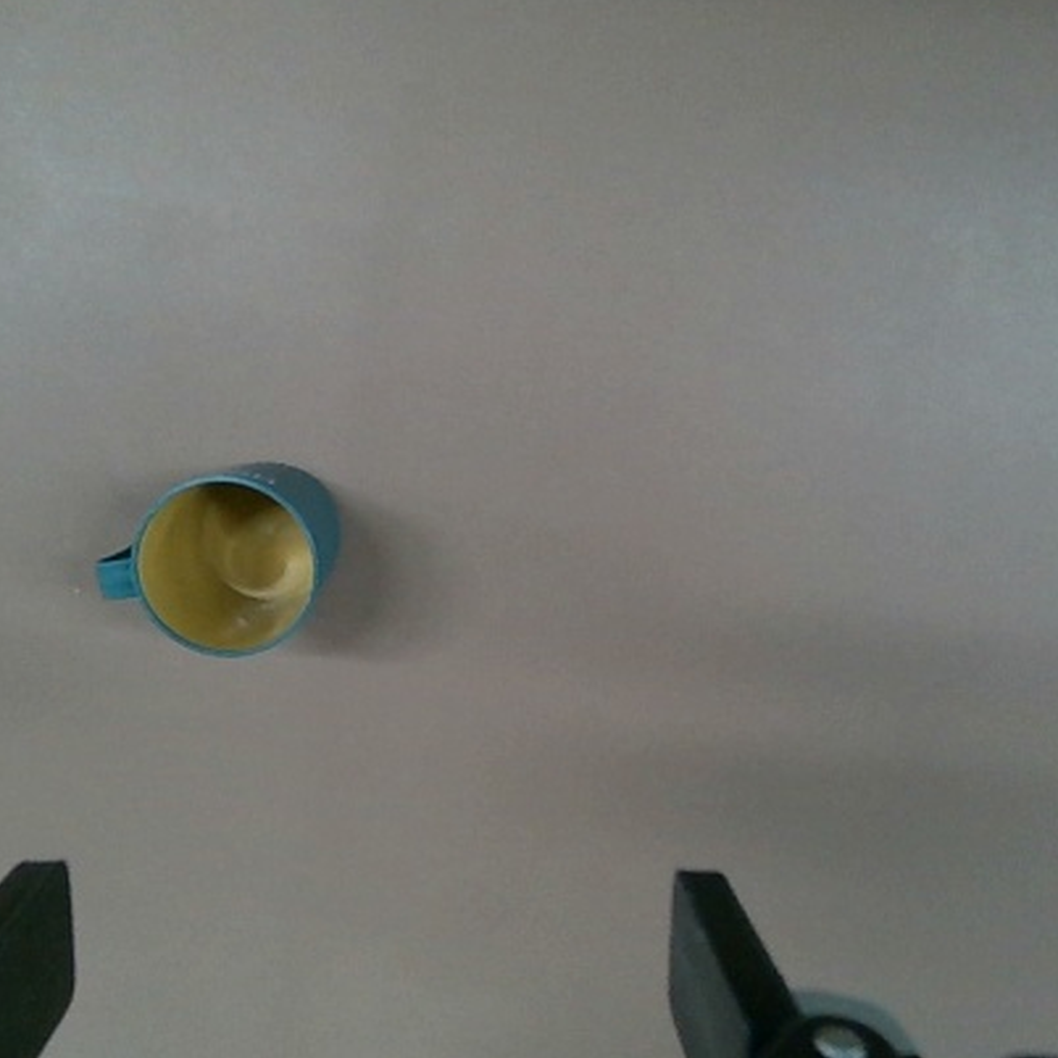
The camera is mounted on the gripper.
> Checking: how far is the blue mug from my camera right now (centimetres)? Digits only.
54.9
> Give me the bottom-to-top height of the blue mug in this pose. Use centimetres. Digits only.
8.9
